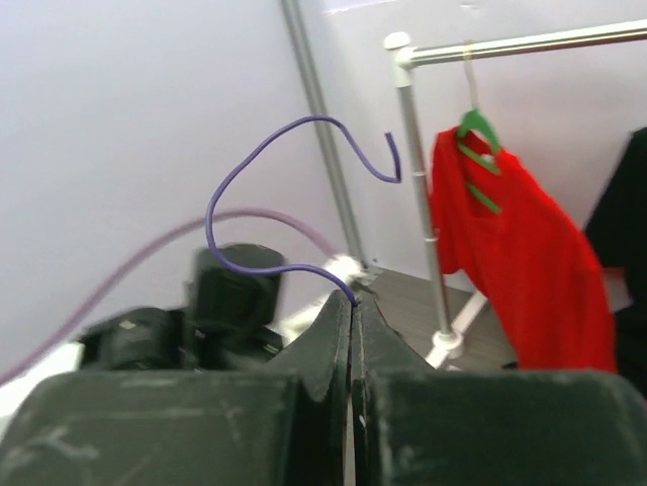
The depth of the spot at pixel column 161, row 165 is 750 mm.
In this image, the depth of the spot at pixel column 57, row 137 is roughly 640 mm.
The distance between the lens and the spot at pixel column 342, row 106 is 938 mm.
